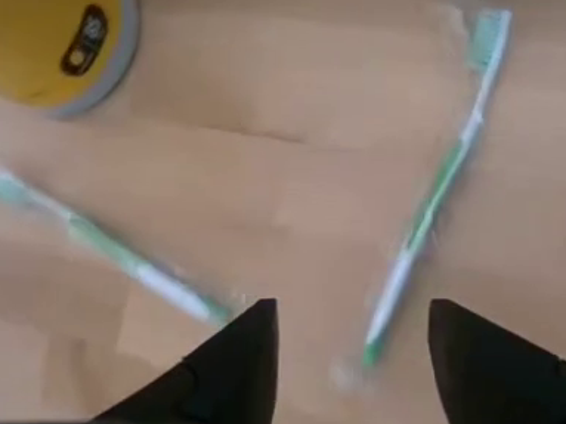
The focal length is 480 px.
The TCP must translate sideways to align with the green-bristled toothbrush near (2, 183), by 217 mm left.
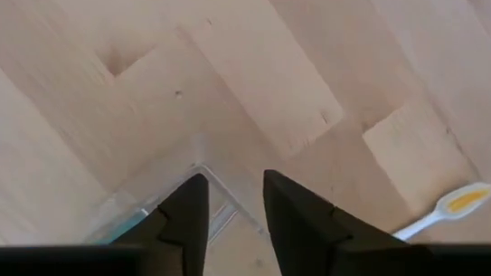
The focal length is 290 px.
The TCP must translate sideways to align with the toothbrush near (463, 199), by 147 mm right.
